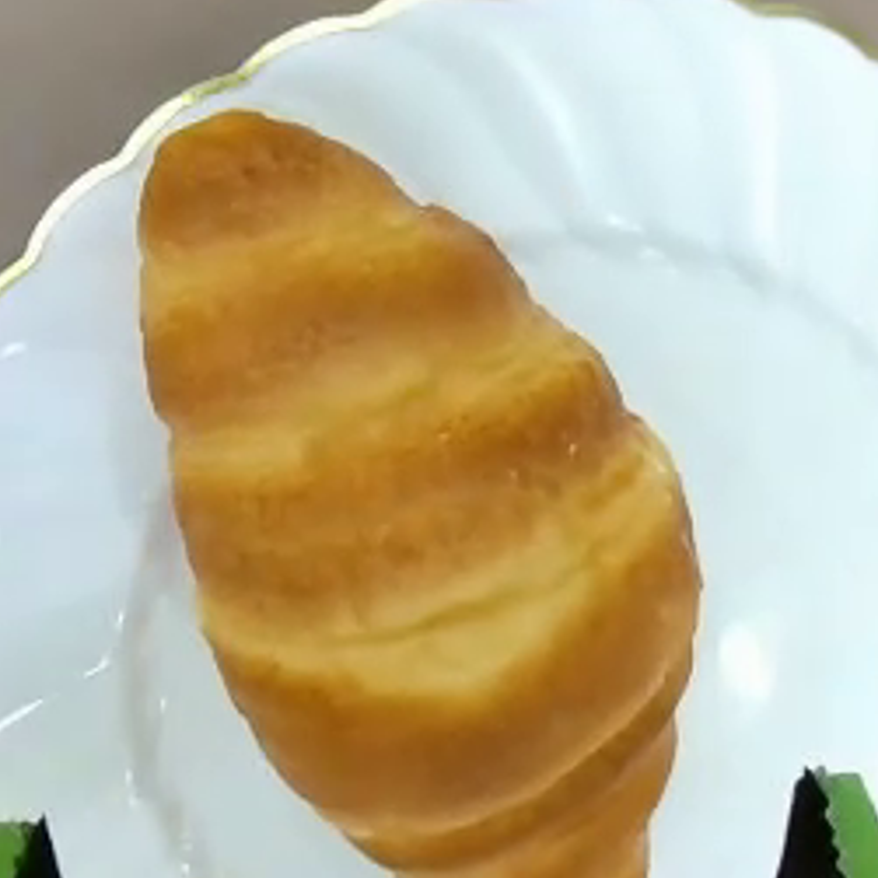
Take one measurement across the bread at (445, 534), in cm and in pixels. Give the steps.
Actual size ≈ 6.8 cm
Endpoints: (202, 593), (678, 478)
Apparent size = √((678 - 202)² + (593 - 478)²) = 490 px
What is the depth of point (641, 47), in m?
0.173
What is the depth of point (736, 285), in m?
0.189
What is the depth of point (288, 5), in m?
0.182
